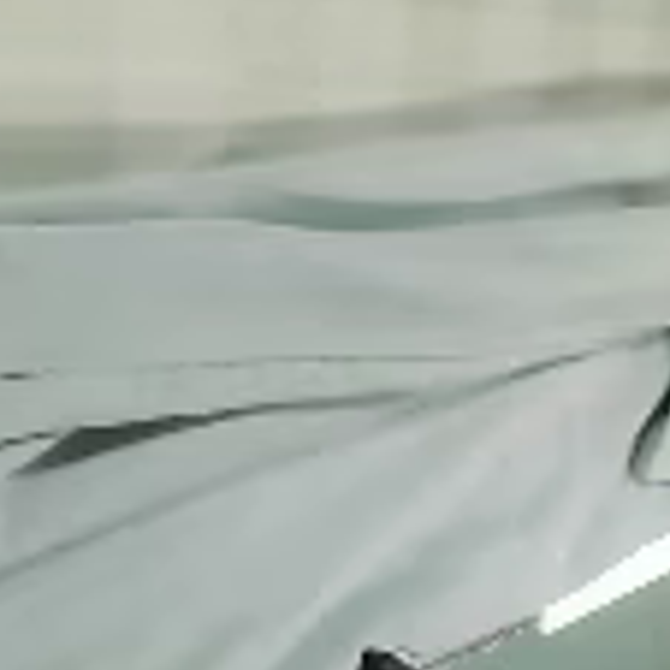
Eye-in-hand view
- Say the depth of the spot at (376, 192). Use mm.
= 419
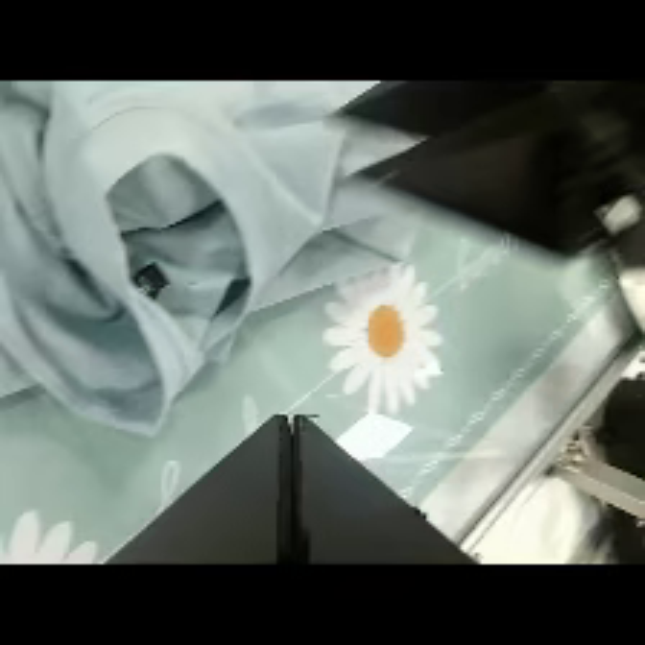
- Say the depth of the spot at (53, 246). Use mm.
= 359
